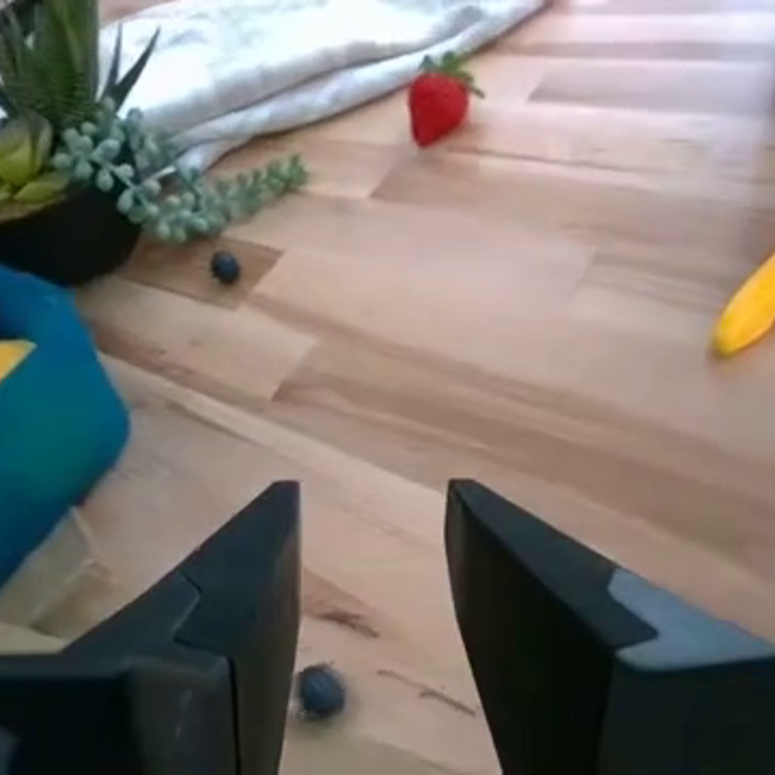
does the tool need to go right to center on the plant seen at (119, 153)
No.
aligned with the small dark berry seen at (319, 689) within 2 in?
No.
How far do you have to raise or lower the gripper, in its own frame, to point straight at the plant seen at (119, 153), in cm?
4 cm up.
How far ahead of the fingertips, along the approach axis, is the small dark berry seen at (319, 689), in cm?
6 cm.
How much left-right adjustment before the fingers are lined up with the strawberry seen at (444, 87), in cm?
5 cm right.
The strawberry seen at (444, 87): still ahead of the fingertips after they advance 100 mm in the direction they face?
Yes.
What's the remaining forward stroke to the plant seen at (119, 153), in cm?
26 cm.
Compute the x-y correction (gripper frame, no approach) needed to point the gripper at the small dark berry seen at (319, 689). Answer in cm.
1 cm left / 9 cm down.
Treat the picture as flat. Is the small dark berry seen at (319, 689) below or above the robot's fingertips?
Below.
